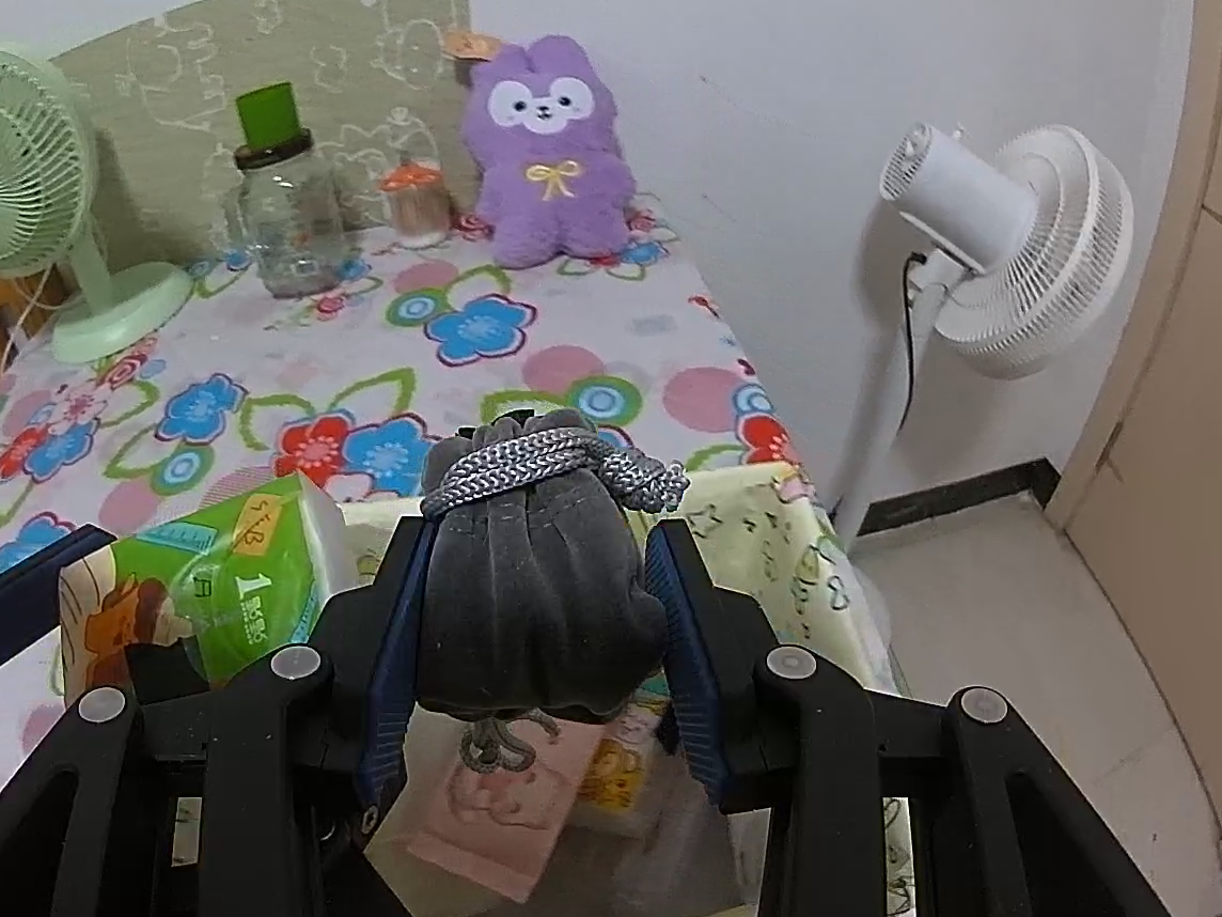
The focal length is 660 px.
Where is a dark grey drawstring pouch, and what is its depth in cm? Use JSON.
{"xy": [537, 610], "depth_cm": 9.8}
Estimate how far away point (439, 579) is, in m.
0.102
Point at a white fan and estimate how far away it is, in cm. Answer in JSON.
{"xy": [1030, 229], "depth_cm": 51.0}
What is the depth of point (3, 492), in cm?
38.7
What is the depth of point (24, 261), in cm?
44.7
